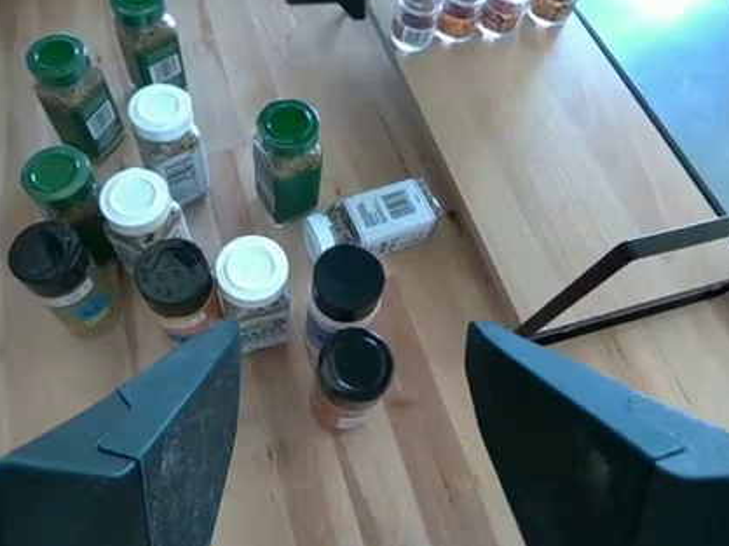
For the TCP to aim directly at the green-lidded jar at (74, 95), the required in-plane correction is 188 millimeters left and 11 millimeters up.
For the TCP to aim directly at the white-top spice jar at (159, 110), the required in-plane correction is 112 millimeters left and 3 millimeters up.
From the fingertips, the distance to the green jar at (58, 175) comes to 322 millimeters.
Lining my fingers up with the white-topped jar at (143, 215) takes a sideways move of 112 millimeters left.
Only counting the approach direction, the white-topped jar at (143, 215) is forward of the fingertip plane by 248 millimeters.
To be level with the green-lidded jar at (74, 95), the gripper must still advance 353 millimeters.
